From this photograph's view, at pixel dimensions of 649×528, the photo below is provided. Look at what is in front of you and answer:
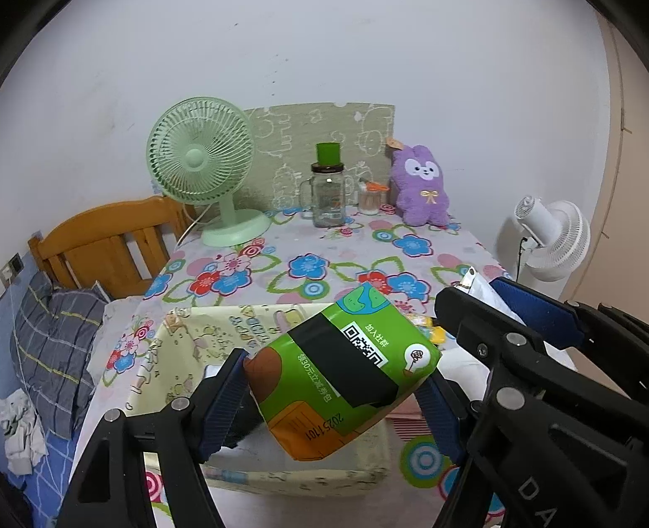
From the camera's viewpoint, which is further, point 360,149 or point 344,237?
point 360,149

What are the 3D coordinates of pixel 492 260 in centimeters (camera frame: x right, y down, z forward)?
(35.0, -1.4, 45.5)

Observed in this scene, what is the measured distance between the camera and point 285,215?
65.9 cm

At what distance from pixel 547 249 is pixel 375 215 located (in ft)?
1.866

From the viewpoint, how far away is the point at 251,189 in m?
0.662

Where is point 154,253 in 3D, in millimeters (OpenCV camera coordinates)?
(-545, -43, 695)

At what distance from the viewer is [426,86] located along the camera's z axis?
523 mm

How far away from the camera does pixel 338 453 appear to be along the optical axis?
19.0cm

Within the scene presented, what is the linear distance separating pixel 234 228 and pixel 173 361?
0.398 m

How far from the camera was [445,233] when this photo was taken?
0.549 m

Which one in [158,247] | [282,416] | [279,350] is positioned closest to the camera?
[282,416]

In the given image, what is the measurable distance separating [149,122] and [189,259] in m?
0.428

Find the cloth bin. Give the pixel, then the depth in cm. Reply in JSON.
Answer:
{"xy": [192, 352], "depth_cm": 24.0}

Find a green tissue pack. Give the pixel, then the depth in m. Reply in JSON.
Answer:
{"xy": [346, 369], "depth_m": 0.092}

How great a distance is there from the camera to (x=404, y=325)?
10.0 cm

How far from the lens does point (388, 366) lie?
0.090m

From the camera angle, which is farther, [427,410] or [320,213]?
[320,213]

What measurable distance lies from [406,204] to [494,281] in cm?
50.1

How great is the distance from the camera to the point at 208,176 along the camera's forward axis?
1.369 ft
